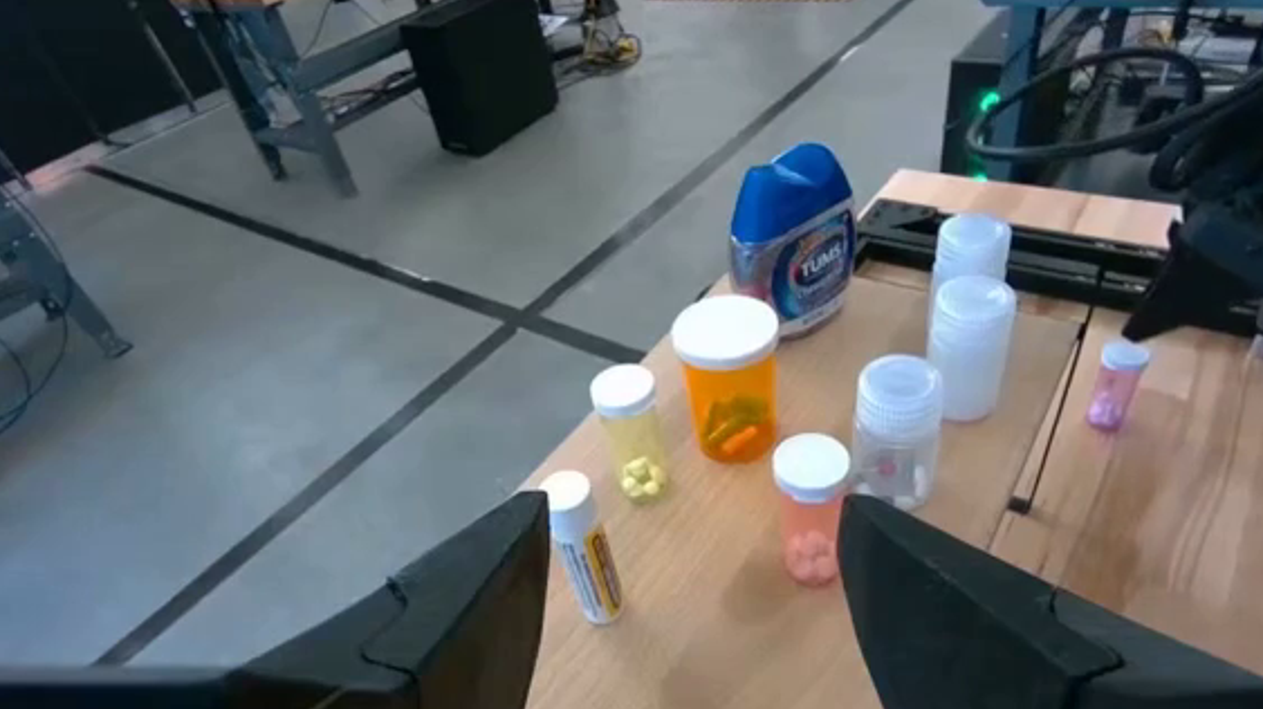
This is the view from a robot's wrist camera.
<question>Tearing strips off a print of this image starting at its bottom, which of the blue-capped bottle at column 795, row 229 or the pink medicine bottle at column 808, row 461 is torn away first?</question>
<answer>The pink medicine bottle</answer>
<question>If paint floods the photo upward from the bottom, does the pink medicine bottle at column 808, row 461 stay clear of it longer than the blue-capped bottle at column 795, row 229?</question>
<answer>No</answer>
